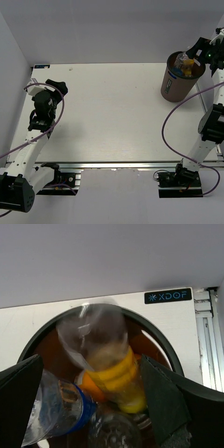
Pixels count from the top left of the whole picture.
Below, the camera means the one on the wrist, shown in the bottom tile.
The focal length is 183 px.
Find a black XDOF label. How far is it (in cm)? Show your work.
Pixel: (167, 296)
Edge pixels: (144, 299), (191, 293)
Span in the image = sqrt((191 - 144)**2 + (299 - 293)**2) = 47 px
Physical span ~ 11.0 cm
Distance from the camera = focal length * physical span / span in the image = 183 * 11.0 / 47 = 42.8 cm
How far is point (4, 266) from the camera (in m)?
0.42
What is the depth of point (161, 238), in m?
0.32
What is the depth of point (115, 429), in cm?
21.1
